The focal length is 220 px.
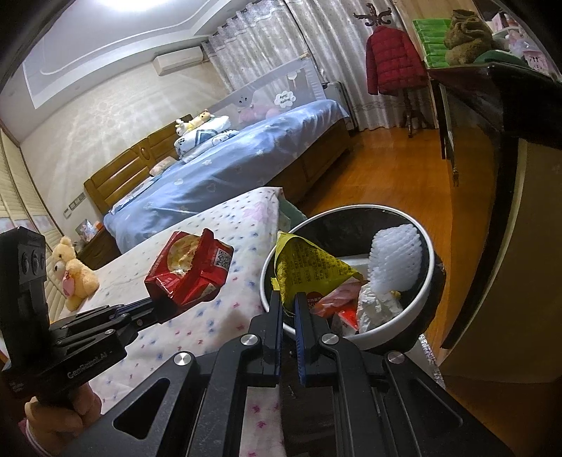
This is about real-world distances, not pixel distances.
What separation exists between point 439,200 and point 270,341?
1.139 metres

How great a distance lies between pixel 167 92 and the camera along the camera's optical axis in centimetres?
219.4

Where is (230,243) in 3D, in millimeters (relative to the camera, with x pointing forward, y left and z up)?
(306, 80, -3)

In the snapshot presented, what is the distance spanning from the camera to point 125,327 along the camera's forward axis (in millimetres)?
106

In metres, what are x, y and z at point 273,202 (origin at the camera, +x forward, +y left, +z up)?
(0.406, 0.023, 0.074)

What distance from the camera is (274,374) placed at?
66 millimetres

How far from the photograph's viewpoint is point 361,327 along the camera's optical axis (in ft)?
0.803

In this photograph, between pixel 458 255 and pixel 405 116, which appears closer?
pixel 458 255

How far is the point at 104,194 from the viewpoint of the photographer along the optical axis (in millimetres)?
1817

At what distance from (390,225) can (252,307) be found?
20.0 centimetres

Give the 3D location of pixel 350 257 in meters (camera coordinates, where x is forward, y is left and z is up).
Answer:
(0.319, -0.099, -0.025)

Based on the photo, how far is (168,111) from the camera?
2287 mm

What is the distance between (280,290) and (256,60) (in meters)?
3.240

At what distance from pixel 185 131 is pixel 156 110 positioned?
47.22 inches

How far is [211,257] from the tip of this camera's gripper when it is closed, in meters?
0.072

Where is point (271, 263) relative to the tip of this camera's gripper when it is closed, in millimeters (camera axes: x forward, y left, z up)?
(149, 19, 9)

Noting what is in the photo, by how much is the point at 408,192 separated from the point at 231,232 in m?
1.052

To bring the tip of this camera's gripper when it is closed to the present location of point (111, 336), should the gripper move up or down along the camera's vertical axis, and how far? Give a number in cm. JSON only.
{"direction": "down", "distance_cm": 2.0}

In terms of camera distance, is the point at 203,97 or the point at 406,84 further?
the point at 203,97

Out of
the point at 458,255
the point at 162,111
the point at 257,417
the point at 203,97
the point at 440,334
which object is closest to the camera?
the point at 257,417

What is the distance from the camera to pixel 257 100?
1919mm

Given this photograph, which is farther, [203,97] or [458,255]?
[203,97]

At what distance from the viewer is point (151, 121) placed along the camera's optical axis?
7.042 feet

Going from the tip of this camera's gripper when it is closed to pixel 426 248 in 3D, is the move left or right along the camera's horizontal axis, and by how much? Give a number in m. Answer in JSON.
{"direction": "right", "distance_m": 0.148}

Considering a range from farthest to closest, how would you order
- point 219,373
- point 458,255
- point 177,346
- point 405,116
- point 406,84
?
point 405,116 > point 406,84 > point 458,255 > point 177,346 > point 219,373

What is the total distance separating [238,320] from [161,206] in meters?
0.648

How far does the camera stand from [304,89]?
158.5cm
